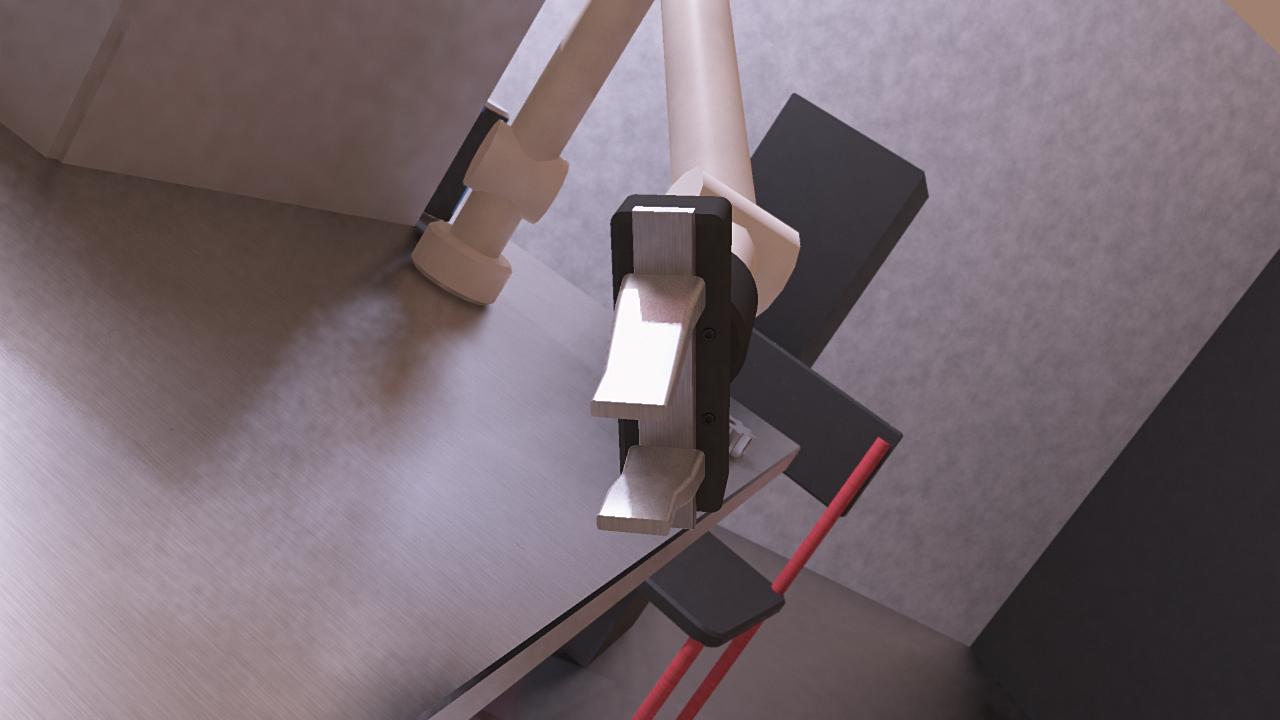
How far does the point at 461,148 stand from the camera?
90.8 cm

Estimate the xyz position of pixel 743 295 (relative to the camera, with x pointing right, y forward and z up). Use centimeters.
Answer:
(4.1, 39.7, 2.6)

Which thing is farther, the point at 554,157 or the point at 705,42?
the point at 554,157

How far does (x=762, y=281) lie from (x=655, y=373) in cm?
18.6

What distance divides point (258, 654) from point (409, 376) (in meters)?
0.27

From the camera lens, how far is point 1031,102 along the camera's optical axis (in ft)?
11.11

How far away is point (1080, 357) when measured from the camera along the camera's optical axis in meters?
3.82

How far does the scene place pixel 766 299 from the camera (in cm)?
48.4

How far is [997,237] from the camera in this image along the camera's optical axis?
3545mm

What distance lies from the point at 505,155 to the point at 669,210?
410mm

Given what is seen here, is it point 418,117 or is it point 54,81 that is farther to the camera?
point 418,117

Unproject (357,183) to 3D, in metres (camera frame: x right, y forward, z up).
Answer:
(-0.215, 0.754, 0.134)

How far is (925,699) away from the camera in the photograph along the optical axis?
3.32 meters

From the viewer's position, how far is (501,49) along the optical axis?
2.671 ft

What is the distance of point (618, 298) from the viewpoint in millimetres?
330

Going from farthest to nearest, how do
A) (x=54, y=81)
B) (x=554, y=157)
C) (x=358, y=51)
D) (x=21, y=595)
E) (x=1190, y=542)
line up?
(x=1190, y=542) → (x=554, y=157) → (x=358, y=51) → (x=54, y=81) → (x=21, y=595)

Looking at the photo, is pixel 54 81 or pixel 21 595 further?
pixel 54 81

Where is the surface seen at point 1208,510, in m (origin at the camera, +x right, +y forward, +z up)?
(2.059, 3.596, -0.545)

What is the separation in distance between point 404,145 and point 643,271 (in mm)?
493

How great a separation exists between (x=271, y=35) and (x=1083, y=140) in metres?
3.45

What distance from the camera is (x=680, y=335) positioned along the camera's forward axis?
1.034ft

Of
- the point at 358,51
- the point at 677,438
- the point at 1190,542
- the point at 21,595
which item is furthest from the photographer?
the point at 1190,542

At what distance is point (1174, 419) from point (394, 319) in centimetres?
398.8
